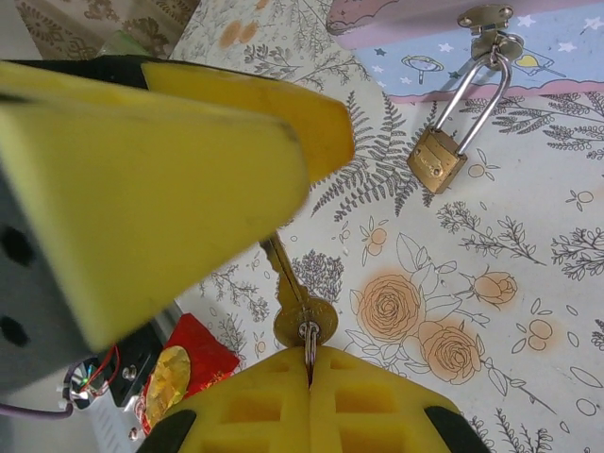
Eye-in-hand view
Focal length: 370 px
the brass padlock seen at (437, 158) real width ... 2 centimetres
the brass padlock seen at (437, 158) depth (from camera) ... 20 centimetres
